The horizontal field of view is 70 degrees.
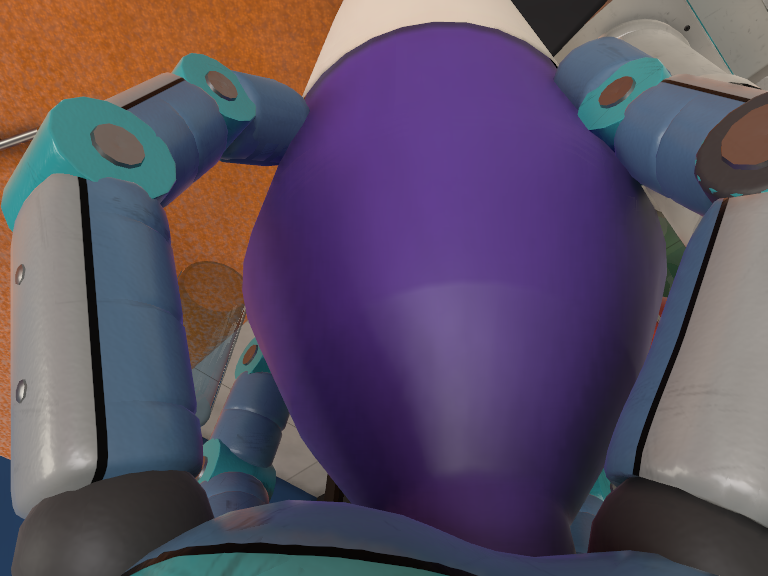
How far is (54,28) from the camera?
1.260 ft

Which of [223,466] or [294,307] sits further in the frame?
[223,466]

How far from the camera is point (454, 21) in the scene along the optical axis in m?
0.11

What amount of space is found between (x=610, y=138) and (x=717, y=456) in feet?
0.17

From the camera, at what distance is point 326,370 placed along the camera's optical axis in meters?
0.07

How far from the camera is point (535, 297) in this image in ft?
0.21

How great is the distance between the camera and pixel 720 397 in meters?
0.04

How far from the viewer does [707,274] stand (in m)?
0.05

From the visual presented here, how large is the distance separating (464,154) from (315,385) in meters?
0.04

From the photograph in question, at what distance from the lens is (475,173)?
0.07 metres

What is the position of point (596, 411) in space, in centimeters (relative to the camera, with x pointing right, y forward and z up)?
(2.5, 6.5, -1.5)

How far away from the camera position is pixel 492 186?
0.07 m

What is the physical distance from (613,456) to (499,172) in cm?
3.6

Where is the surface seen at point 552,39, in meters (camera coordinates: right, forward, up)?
(0.101, 0.330, 0.148)

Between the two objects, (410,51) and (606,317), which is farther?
(410,51)

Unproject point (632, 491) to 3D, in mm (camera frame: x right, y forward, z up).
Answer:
(21, 48, -18)

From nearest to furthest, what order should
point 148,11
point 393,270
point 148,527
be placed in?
1. point 148,527
2. point 393,270
3. point 148,11

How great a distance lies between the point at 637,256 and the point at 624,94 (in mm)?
24

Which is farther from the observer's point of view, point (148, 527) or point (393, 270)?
point (393, 270)

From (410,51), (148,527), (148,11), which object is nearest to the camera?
(148,527)

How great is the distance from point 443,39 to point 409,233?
2.07 inches

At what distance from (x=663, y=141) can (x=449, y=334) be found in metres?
0.04

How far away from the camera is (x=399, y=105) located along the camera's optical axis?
7.8cm
